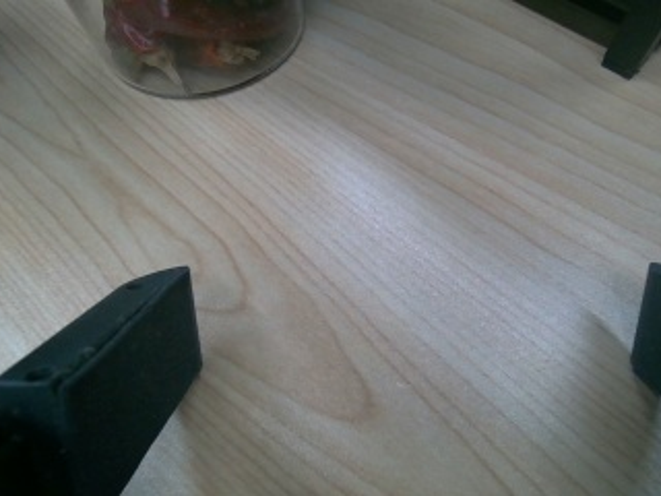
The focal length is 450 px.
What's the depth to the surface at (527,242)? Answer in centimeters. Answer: About 10.5 centimeters from the camera.
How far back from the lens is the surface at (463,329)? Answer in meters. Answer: It's 0.097 meters away.
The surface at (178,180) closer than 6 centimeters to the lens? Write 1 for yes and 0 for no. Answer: 0
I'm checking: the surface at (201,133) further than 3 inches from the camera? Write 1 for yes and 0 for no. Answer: 1
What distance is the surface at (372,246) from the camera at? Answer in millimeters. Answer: Approximately 108 millimeters.
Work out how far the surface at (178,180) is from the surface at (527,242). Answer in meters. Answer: Just about 0.091 meters.
